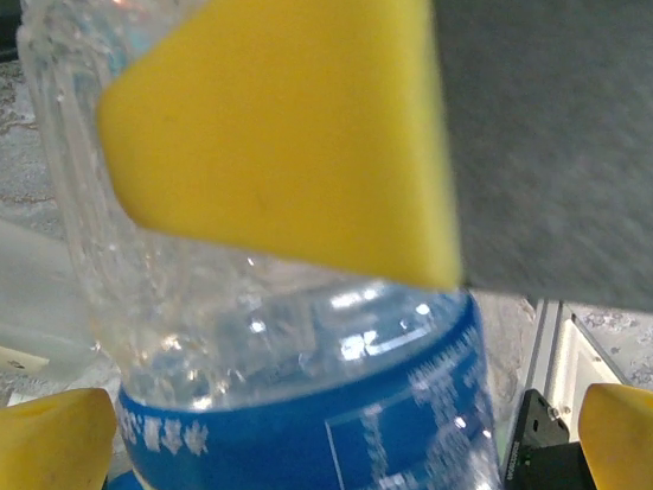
What's the distance to pixel column 541, row 403 from the camera position? Measure in centimetres. A rough figure will do. Format: JSON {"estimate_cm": 50}
What's the depth to pixel column 134, row 208? Measure in centimetres. A rough figure will do. Format: JSON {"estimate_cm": 6}
Let me know the depth of pixel column 605, row 403. Measure in centimetres. A rough figure will do. Format: JSON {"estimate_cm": 8}
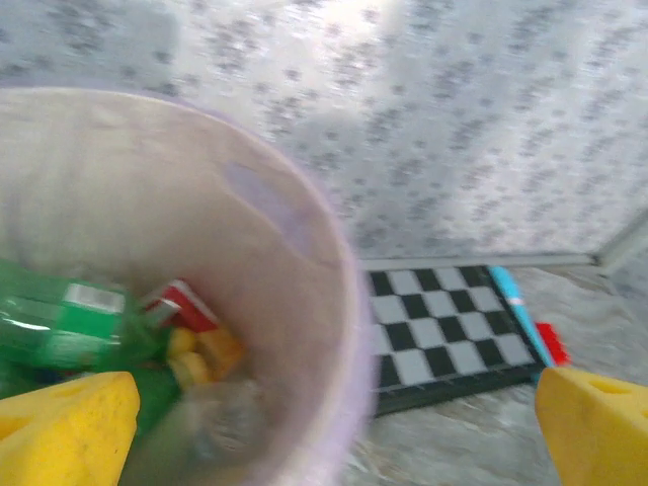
What's the distance to pixel column 618, row 328 from the camera position? Measure in centimetres. A rough figure will do. Format: JSON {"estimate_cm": 67}
What's the depth to pixel column 468, row 34? Measure in centimetres. A rough figure will do. Format: JSON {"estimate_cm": 39}
Let me know the depth of pixel column 131, row 97. Measure in centimetres. A rough figure will do. Format: JSON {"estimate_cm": 25}
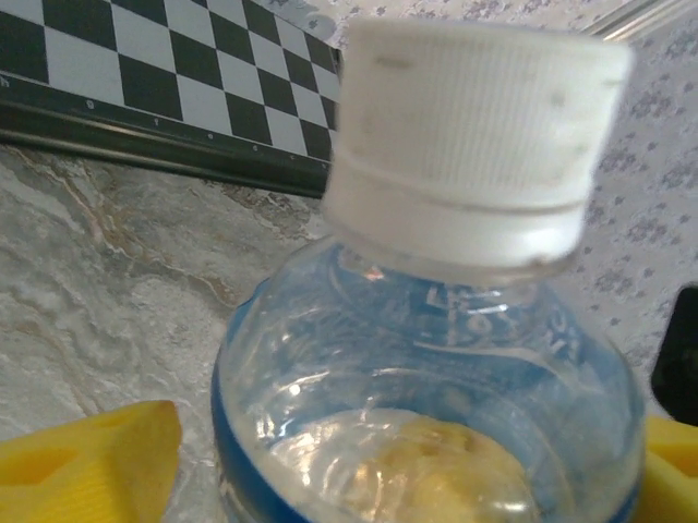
What's the distance to pixel column 277, row 198 from the camera position? Measure in centimetres. A rough figure will do. Format: JSON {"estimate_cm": 40}
What's the depth to pixel column 263, row 64? Measure in centimetres. A rough figure will do. Format: JSON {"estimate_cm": 38}
Let me know the depth of pixel column 577, row 23. Measure in centimetres. A rough figure will do. Format: JSON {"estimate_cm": 63}
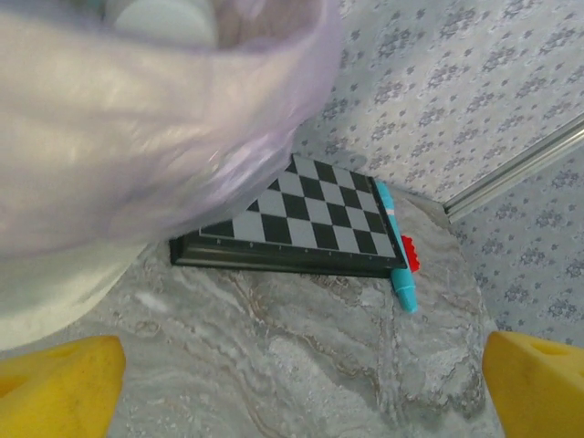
What's the distance to pixel column 439, row 309 from the camera position? Measure in centimetres. A rough figure will do. Format: JSON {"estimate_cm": 63}
What's the depth to pixel column 460, row 379? Measure in centimetres. A rough figure will do. Format: JSON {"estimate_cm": 56}
Let me know the depth of pixel column 334, row 370. Measure in centimetres. A rough figure will do. Format: JSON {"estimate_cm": 43}
